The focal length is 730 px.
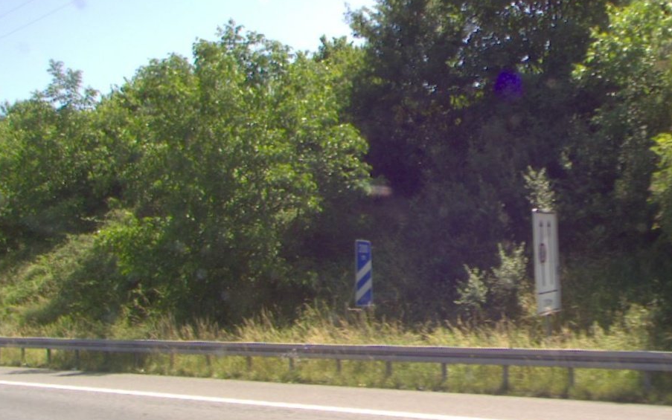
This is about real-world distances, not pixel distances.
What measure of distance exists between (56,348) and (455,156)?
13.9 meters

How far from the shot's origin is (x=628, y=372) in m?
11.8

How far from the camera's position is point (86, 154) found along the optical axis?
37279mm

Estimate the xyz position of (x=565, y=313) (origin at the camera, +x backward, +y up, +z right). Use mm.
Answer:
(-16816, -2337, 5489)

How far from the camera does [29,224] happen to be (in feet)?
122

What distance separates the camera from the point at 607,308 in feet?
52.3

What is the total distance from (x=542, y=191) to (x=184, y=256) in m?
11.1

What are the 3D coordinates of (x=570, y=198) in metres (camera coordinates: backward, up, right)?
(-19.03, 0.34, 6.26)

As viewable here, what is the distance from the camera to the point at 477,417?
9841 millimetres

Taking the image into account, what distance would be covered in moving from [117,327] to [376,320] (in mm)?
10163

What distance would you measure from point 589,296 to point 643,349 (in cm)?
413

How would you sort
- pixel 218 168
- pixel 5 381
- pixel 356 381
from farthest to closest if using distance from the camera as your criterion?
pixel 218 168
pixel 5 381
pixel 356 381

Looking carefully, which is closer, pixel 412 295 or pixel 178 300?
pixel 412 295

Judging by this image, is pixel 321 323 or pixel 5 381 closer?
pixel 5 381

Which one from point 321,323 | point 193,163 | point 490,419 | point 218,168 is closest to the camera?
point 490,419

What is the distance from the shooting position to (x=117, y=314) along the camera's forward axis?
26024 millimetres

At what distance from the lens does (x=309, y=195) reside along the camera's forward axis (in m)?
23.0

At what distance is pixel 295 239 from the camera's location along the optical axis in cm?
2339

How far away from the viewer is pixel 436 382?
13903 millimetres

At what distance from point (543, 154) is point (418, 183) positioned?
630cm

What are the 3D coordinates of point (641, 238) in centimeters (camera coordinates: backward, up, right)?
(-1750, -64, 764)

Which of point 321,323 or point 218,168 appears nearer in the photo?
point 321,323

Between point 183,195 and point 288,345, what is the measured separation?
7165 millimetres
